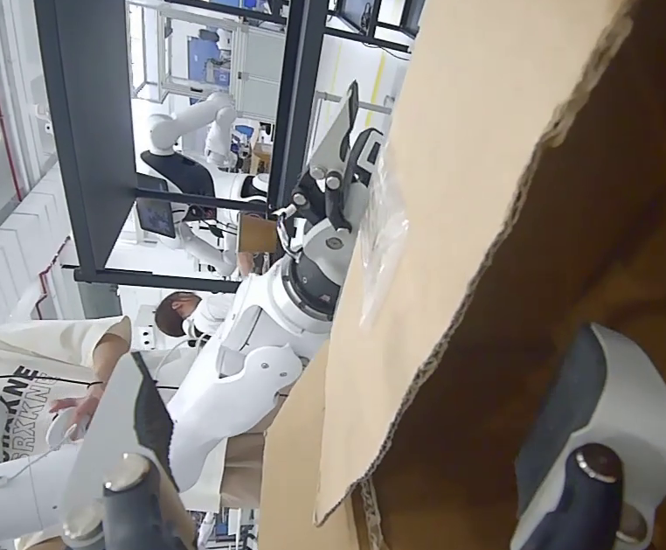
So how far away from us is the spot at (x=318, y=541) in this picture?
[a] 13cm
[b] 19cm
[b]
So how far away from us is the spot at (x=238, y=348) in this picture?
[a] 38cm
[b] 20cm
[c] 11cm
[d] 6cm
[a]
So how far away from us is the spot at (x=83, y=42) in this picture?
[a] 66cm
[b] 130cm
[a]
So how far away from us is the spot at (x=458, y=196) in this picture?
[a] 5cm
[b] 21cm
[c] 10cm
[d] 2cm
[c]
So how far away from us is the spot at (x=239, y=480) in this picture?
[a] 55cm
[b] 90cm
[b]
